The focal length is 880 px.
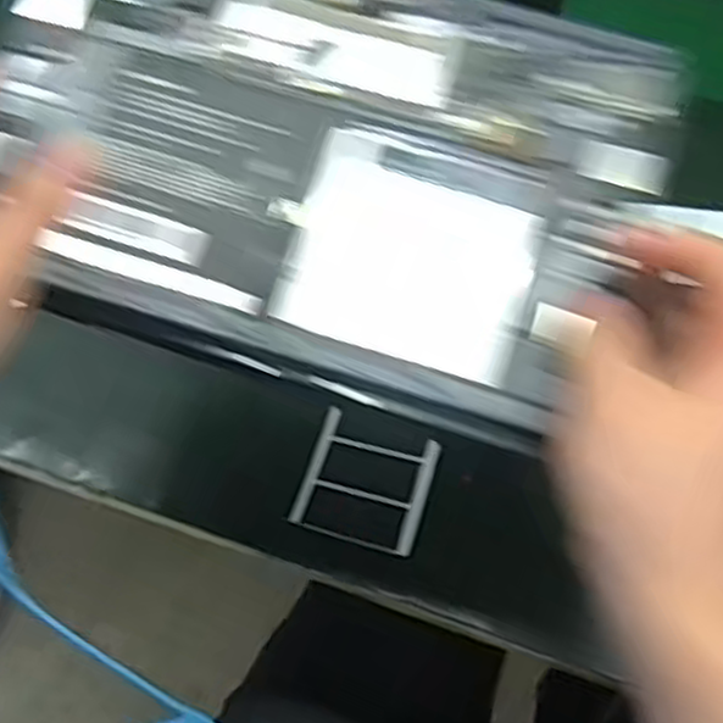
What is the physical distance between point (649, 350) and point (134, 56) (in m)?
0.224

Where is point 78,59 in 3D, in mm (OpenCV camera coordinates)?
(-113, -120, 346)

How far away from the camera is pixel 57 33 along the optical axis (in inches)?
13.62

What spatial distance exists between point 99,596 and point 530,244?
91.1cm

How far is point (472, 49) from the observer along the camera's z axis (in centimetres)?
35.8

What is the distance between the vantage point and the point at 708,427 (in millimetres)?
290

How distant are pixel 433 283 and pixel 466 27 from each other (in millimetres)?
111

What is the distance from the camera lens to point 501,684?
0.636 metres

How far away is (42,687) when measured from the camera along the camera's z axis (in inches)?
42.36

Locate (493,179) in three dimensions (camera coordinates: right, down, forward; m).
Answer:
(0.051, -0.070, 0.351)

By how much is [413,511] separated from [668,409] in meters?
0.165

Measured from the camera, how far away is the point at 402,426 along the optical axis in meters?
0.454

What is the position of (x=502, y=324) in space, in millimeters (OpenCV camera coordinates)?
(52, -13, 332)

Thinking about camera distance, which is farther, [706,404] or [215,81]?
[215,81]

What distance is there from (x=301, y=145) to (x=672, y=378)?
0.161m

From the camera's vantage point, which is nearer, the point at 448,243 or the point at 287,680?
the point at 448,243

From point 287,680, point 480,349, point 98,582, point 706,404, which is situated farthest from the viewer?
point 98,582

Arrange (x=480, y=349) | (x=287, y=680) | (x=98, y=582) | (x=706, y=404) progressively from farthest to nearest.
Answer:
(x=98, y=582)
(x=287, y=680)
(x=480, y=349)
(x=706, y=404)

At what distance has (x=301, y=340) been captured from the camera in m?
0.323

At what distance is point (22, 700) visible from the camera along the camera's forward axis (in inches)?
42.20

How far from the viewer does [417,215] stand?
34.2cm

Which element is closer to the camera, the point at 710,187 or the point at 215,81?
the point at 215,81

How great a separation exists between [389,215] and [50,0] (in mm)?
162
